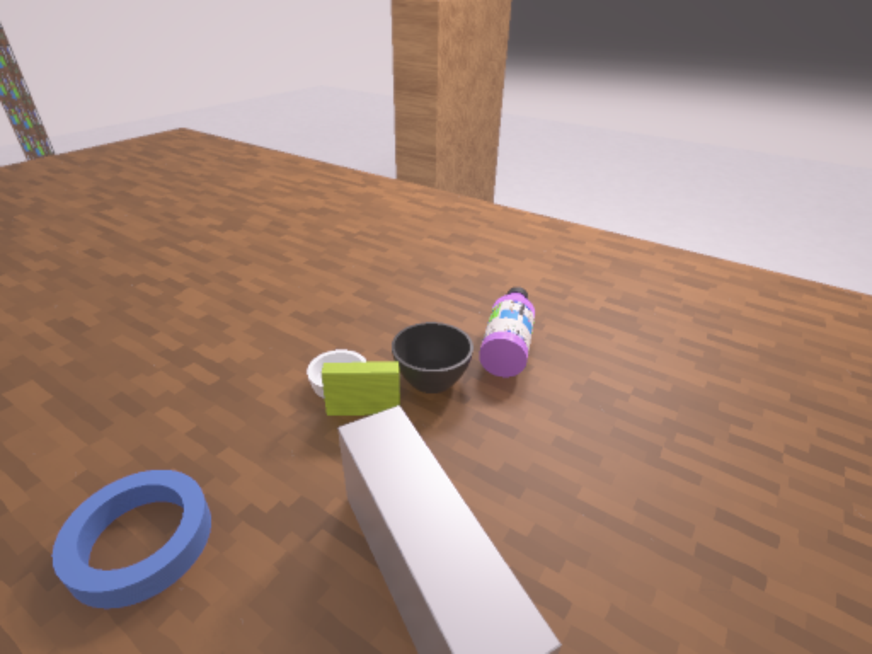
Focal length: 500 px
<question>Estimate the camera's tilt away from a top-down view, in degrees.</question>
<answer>55</answer>
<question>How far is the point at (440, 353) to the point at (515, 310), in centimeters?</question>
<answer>10.5</answer>
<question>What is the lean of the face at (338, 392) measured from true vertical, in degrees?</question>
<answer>0</answer>
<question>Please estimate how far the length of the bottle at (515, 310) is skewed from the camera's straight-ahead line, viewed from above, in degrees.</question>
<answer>14</answer>
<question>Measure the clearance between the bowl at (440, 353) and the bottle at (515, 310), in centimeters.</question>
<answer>1.3</answer>
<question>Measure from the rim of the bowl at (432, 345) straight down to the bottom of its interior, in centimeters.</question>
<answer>4.3</answer>
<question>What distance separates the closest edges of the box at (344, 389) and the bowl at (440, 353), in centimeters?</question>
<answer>0.9</answer>
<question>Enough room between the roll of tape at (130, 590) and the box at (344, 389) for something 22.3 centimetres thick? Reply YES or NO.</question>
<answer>NO</answer>
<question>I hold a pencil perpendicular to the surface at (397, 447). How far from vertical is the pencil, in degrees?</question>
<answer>0</answer>
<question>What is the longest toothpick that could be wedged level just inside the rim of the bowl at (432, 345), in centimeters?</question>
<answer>8.5</answer>
